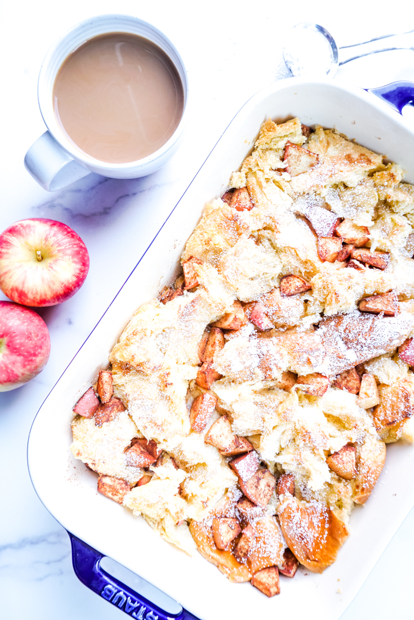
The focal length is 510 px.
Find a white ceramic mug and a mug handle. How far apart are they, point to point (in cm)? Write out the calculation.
White ceramic mug: pixel (54, 141), depth ≈ 36.6 cm
Mug handle: pixel (52, 164), depth ≈ 36.9 cm
Offset in the image plane ≈ 1.6 cm
Depth offset = 36.9 - 36.6 = 0.3 cm
Total distance = sqrt(offset in the image plane^2 + depth offset^2) = sqrt(1.6^2 + 0.3^2) = 1.6 cm
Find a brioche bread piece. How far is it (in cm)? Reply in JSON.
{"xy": [311, 532], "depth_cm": 38.3}
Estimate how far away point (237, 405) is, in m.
0.38
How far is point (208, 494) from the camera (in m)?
0.38
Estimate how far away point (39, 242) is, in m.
0.40
